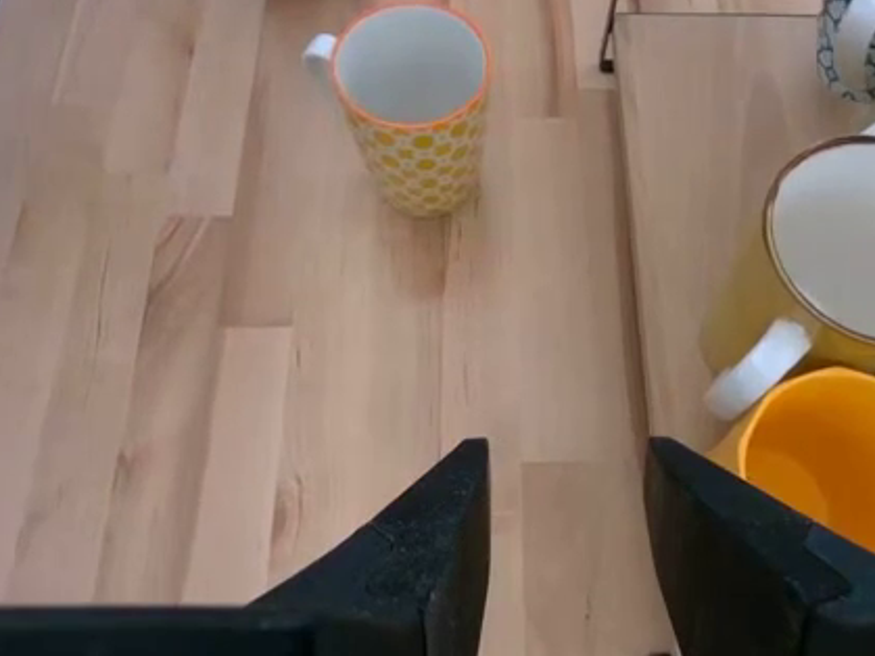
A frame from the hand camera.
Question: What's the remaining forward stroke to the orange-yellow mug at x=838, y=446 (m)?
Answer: 0.177 m

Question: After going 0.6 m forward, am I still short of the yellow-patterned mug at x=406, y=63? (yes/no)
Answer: no

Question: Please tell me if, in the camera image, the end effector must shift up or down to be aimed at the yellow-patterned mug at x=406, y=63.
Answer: up

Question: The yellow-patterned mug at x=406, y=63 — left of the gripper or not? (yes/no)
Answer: yes

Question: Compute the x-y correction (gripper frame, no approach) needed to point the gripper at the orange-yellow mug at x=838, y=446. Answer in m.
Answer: 0.139 m to the right, 0.094 m down

